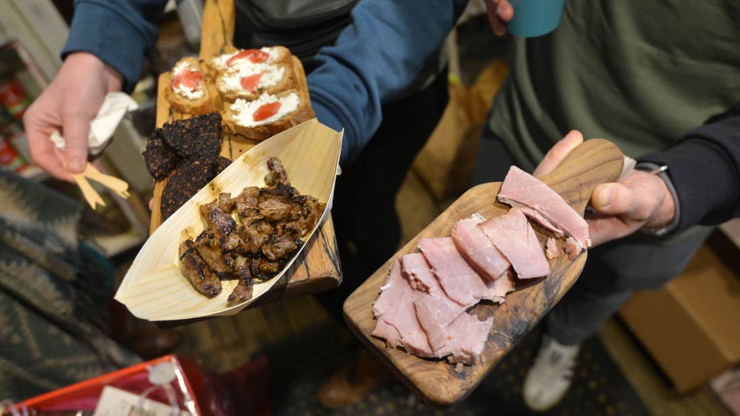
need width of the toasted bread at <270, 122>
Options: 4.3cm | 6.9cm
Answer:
4.3cm
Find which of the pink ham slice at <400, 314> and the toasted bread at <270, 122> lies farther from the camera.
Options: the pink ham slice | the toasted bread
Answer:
the toasted bread
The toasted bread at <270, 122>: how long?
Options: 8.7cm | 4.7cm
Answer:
8.7cm
